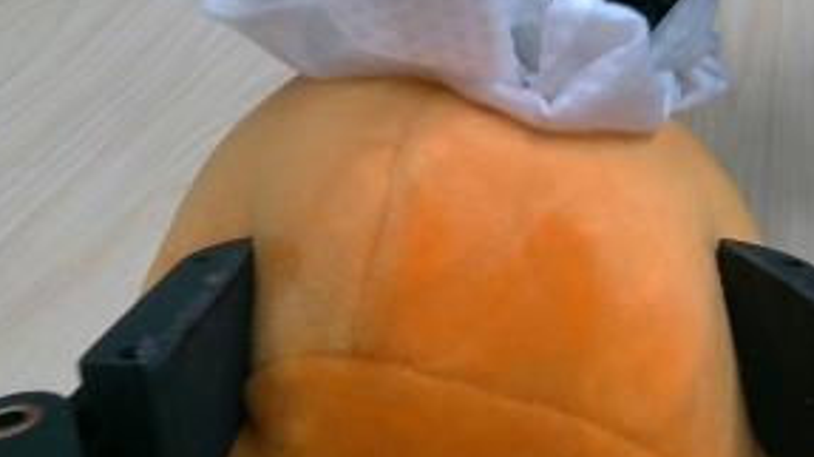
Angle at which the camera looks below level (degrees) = 48
